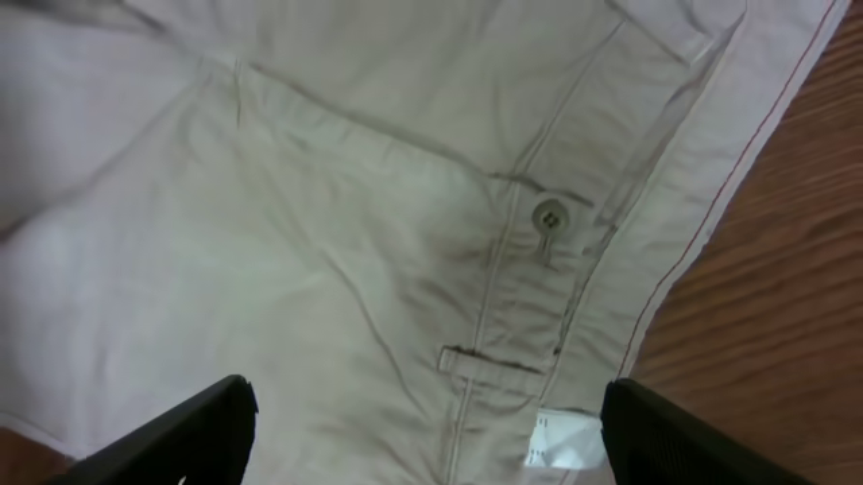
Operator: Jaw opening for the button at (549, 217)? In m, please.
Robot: 0.019 meters
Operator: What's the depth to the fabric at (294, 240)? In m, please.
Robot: 0.248 meters
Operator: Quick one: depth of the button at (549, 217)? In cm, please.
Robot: 22.5 centimeters
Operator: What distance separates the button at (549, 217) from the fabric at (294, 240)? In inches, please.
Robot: 5.5 inches
